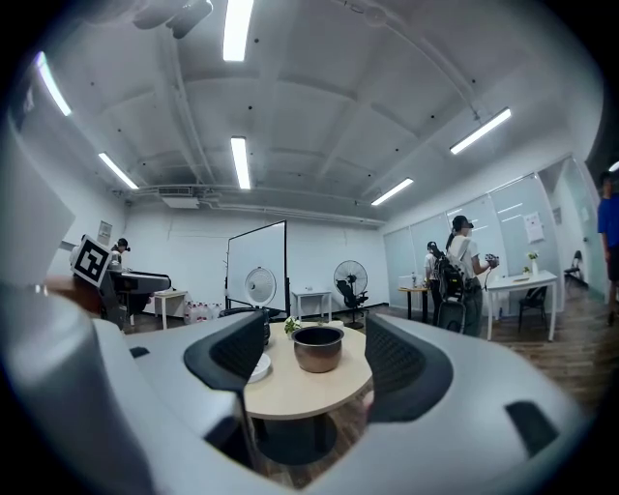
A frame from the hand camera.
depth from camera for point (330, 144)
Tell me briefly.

278 cm, roughly.

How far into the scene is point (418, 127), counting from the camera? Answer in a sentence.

The camera is 206 cm from point (418, 127).

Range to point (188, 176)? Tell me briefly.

Close to 281 cm.

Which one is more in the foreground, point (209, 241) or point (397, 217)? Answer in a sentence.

Point (209, 241) is in front.

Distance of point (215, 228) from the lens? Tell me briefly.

Depth: 341 cm.

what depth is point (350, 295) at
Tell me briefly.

355 cm or so.

